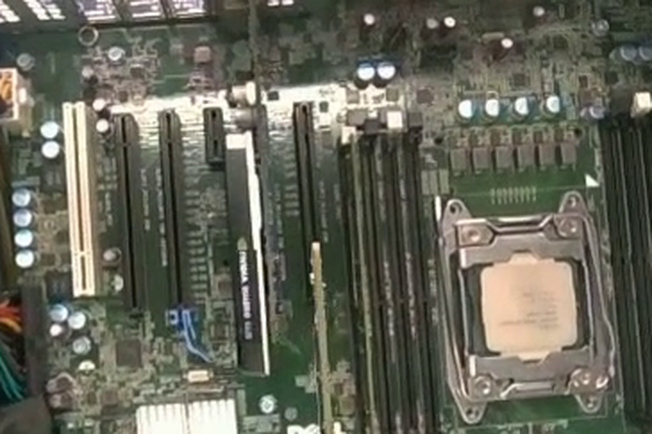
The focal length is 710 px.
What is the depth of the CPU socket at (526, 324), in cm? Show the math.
Real size ~ 8.2 cm
Edges: (520, 216), (531, 396)
Size in the image = sqrt((531 - 520)**2 + (396 - 216)**2) = 180 px
Depth = focal length * real size / size in the image = 710 * 8.2 / 180 = 32.3 cm
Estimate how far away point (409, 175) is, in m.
0.32
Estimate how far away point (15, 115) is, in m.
0.30
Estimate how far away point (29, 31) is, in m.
0.32
